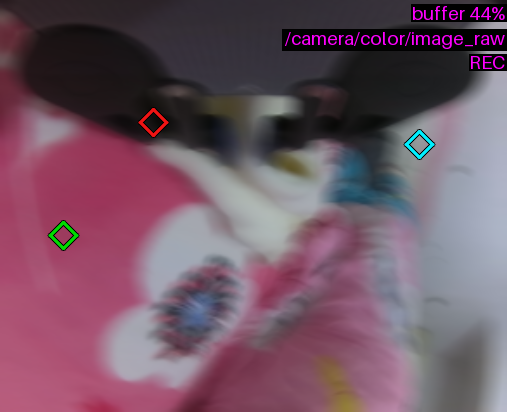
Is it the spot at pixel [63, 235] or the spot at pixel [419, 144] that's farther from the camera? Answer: the spot at pixel [419, 144]
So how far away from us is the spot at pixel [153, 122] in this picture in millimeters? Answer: 73mm
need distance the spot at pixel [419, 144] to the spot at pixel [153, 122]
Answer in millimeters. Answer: 1481mm
